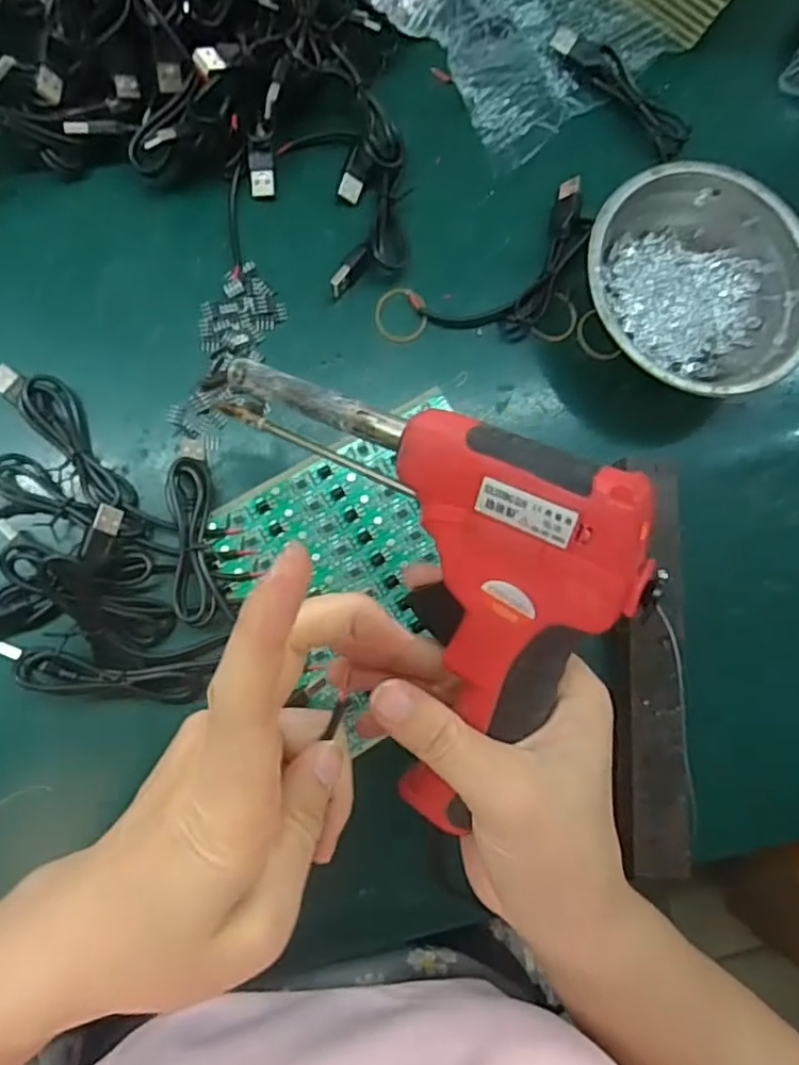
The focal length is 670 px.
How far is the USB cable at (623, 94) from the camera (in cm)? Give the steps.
Opposite edges: (557, 29), (682, 149)
Real size ≈ 10.0 cm
Size in pixels = √((682 − 557)² + (149 − 29)²) = 173 px
Depth = focal length × real size / size in pixels = 670 × 10.0 / 173 = 38.7 cm
